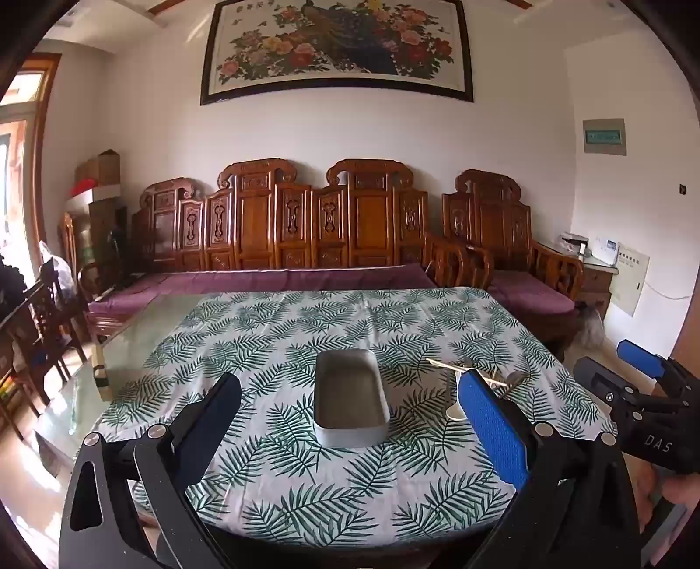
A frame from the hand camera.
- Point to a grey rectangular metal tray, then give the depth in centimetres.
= [351, 433], 37.4 cm
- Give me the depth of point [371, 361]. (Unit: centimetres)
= 55.5
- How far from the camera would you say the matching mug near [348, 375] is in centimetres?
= Matching mug not found
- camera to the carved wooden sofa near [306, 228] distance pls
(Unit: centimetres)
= 154.8
